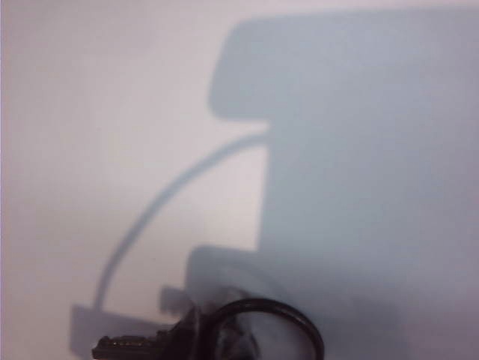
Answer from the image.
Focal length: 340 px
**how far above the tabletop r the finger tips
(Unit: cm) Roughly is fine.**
2

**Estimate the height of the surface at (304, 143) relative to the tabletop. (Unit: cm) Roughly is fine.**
0

